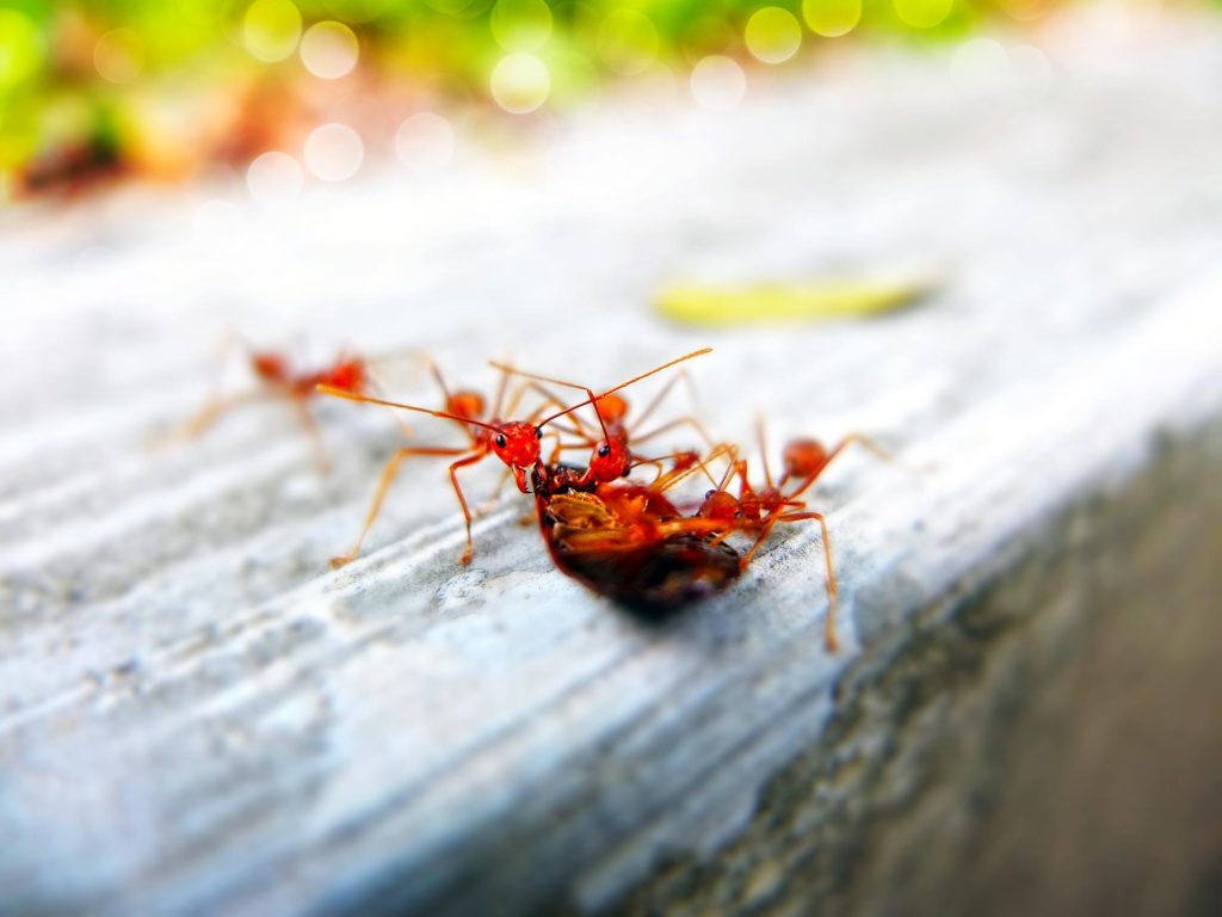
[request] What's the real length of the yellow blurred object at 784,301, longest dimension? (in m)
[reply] 0.013 m
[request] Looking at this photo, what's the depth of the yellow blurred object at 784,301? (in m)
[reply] 0.061 m
